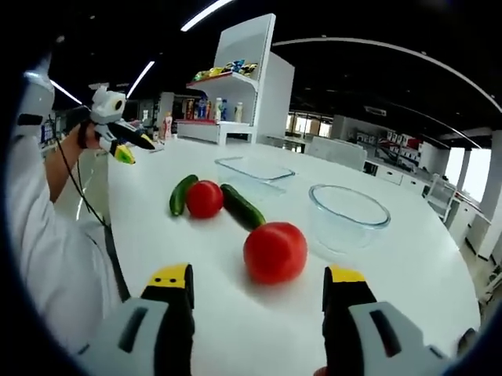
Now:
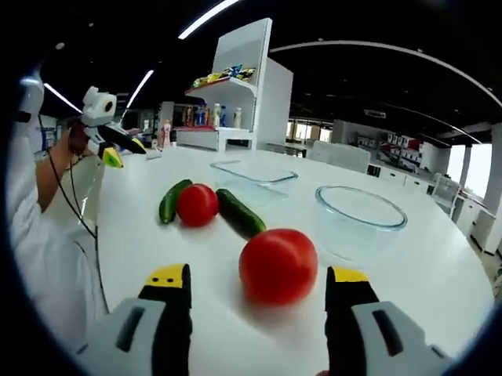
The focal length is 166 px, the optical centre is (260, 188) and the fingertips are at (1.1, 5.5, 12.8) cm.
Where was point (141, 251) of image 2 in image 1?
[155, 241]
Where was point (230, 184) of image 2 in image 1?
[232, 179]
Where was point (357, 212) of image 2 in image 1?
[346, 210]
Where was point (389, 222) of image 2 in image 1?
[374, 220]
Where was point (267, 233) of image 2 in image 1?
[266, 226]
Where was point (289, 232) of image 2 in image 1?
[286, 225]
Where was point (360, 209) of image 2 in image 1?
[350, 208]
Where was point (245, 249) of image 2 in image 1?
[247, 239]
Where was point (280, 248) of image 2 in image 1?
[278, 239]
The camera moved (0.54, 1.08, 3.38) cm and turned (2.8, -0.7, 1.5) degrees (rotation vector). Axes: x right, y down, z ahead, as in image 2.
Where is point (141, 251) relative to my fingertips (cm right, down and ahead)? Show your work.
Match in image 1: (155, 241)
Lens distortion: too large to triangulate
Depth by eye ≈ 16.4 cm
Right of the camera ≈ -15.6 cm
Down from the camera ≈ 8.3 cm
From the fingertips = (right, down, depth) - fingertips = (-15.6, 8.3, 16.4) - (1.1, 5.5, 12.8) = (-16.7, 2.8, 3.6) cm
Would the fingertips close on that exact spot? no
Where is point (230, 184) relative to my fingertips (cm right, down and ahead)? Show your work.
Match in image 1: (232, 179)
Lens distortion: small
Corrected for the turn = (232, 179) rotated by (-2.8, 0.7, -1.5) degrees = (234, 188)
Parallax in x = 234 - 230 = 4 px, too small to triangulate
Depth by eye ≈ 37.5 cm
Right of the camera ≈ -6.9 cm
Down from the camera ≈ -0.8 cm
From the fingertips = (right, down, depth) - fingertips = (-6.9, -0.8, 37.5) - (1.1, 5.5, 12.8) = (-8.0, -6.3, 24.7) cm
Would the fingertips close on that exact spot? no
